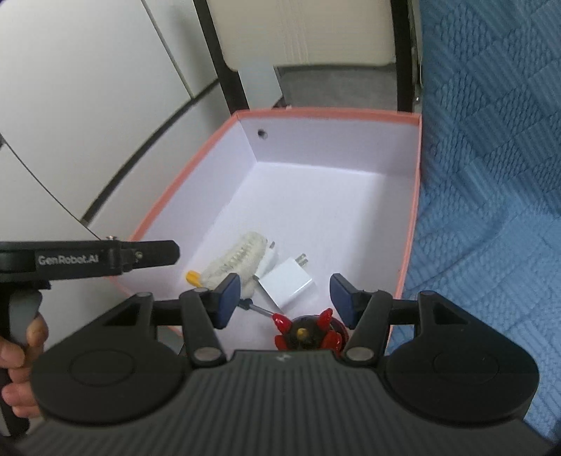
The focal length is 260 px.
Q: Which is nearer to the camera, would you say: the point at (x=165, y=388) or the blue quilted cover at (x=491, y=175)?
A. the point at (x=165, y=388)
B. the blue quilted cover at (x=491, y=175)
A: A
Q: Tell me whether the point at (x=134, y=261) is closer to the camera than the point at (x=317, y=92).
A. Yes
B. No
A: A
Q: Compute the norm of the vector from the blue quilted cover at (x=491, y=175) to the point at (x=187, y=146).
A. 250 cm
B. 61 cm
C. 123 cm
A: B
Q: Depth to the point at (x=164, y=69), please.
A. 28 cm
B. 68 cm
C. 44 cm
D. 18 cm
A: C
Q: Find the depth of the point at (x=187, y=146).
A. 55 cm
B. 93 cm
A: A
